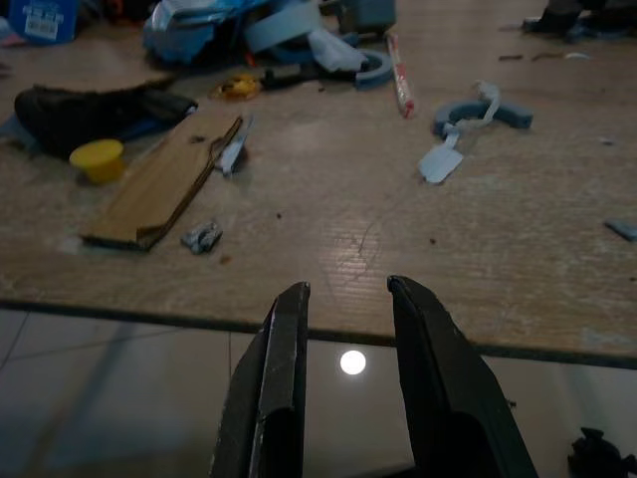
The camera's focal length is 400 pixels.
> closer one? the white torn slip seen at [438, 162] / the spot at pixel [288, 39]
white torn slip seen at [438, 162]
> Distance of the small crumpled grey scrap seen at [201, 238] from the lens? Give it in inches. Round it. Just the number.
8
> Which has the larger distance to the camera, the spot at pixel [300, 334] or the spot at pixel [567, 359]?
spot at pixel [567, 359]
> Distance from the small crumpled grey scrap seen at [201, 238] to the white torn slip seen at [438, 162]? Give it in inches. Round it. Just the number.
6
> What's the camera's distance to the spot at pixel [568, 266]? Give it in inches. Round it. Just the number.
7
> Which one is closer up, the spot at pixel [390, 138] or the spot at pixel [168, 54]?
spot at pixel [390, 138]
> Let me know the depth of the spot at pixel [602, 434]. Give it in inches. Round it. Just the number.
31
